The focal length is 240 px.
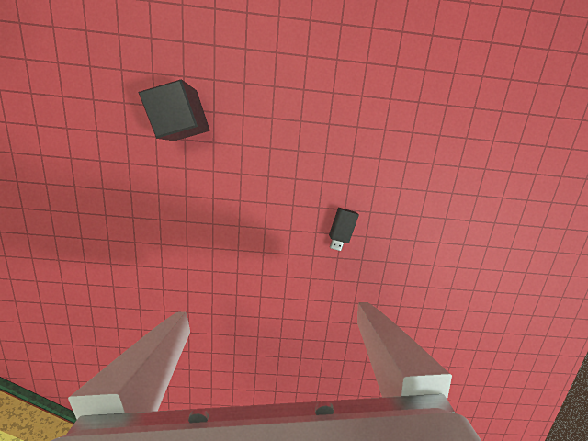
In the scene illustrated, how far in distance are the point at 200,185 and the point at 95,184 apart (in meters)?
0.064

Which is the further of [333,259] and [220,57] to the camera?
[333,259]

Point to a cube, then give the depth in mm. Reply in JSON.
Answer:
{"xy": [175, 110], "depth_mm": 119}

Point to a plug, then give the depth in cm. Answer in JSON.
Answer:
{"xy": [343, 228], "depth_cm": 15.0}

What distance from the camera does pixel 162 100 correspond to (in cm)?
11.7

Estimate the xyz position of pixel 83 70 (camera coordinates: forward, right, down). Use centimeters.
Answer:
(13.3, -11.6, -8.2)

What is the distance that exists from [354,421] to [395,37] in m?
0.171

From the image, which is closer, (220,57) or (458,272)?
(220,57)

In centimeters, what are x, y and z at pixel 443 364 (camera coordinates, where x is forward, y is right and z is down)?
(19.0, 11.7, 11.3)

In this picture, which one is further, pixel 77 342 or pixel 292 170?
pixel 77 342

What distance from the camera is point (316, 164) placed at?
149mm

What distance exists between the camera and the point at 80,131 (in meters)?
0.141

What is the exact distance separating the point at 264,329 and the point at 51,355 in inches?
6.24

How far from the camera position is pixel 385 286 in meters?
0.171

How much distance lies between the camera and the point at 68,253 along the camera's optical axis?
0.159m

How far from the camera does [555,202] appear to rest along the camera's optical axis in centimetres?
15.8

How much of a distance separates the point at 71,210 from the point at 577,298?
35.4 centimetres

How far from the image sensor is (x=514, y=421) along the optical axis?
0.207 m

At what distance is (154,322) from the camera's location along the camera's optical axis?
0.571 ft
